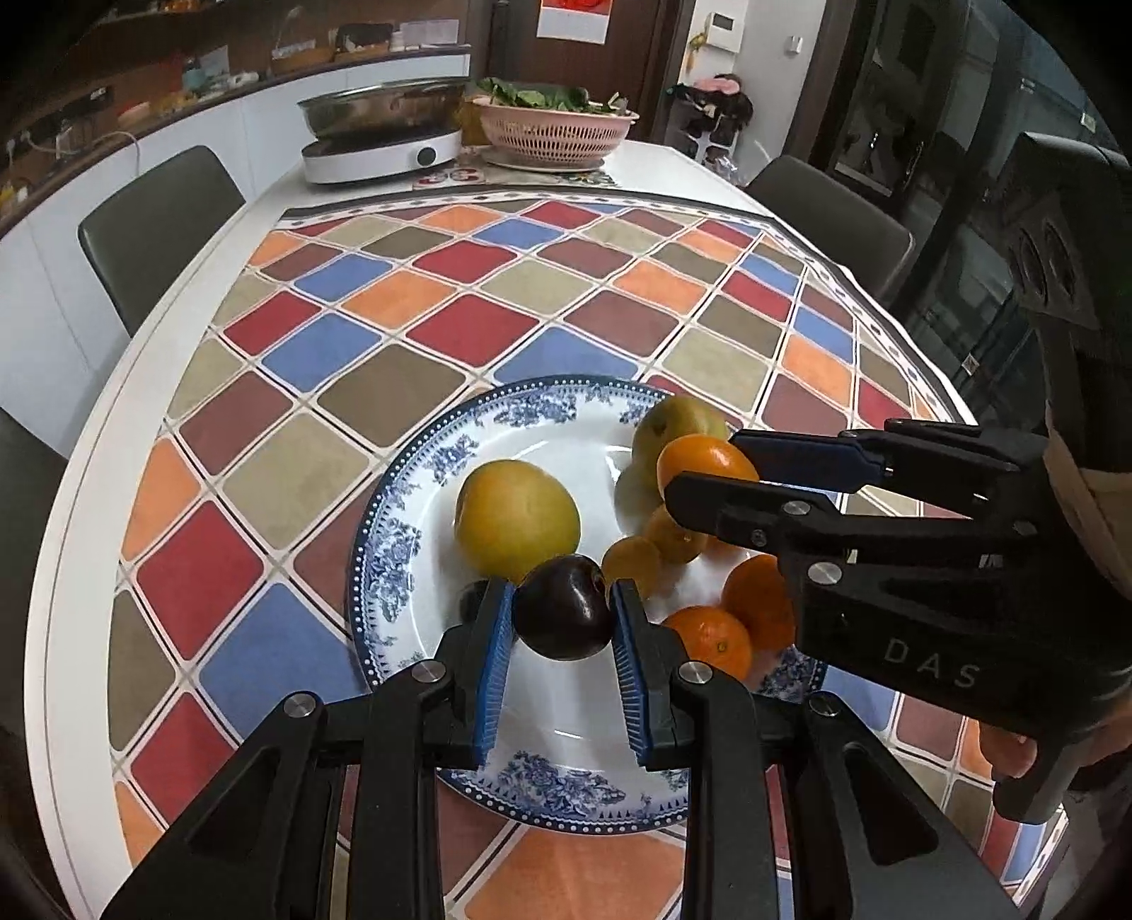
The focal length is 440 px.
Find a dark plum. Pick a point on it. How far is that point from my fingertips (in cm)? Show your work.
Where the fingertips would meet: at (560, 594), depth ≈ 13.1 cm
Dark plum: at (564, 607), depth ≈ 10.6 cm
Ahead = object depth - fingertip depth = 10.6 - 13.1 = -2.5 cm
Right of the fingertips ≈ 0.1 cm
Down from the fingertips ≈ -0.3 cm
Distance = √(ahead² + right² + down²) = √((-2.5)² + 0.1² + (-0.3)²) = 2.5 cm
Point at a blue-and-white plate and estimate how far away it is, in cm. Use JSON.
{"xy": [425, 482], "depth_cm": 19.2}
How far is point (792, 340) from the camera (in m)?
0.325
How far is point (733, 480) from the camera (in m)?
0.117
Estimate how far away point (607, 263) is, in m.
0.352
